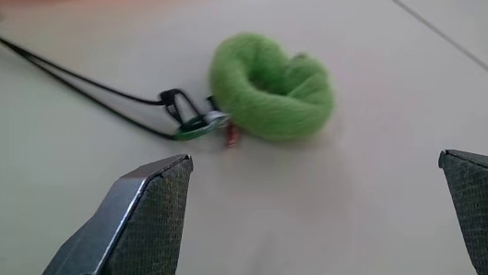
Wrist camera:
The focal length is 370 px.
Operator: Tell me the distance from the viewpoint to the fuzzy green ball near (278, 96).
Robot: ~17.2 cm.
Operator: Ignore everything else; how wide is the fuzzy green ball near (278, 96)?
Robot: ~6.2 cm.
